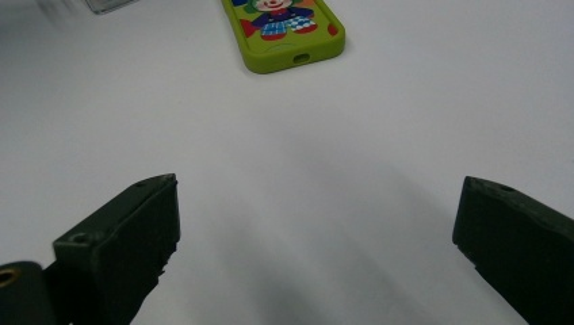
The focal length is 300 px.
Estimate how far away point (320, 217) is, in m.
0.141
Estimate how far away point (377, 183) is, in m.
0.149
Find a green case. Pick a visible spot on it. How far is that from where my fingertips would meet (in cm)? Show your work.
Where the fingertips would meet: pixel (310, 179), depth ~ 11.2 cm
Green case: pixel (287, 30), depth ~ 21.3 cm
Ahead = object depth - fingertip depth = 21.3 - 11.2 = 10.1 cm
Right of the fingertips ~ -0.8 cm
Down from the fingertips ~ -10.2 cm
Distance = sqrt(ahead**2 + right**2 + down**2) = sqrt(10.1**2 + (-0.8)**2 + (-10.2)**2) = 14.4 cm
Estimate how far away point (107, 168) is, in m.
0.167
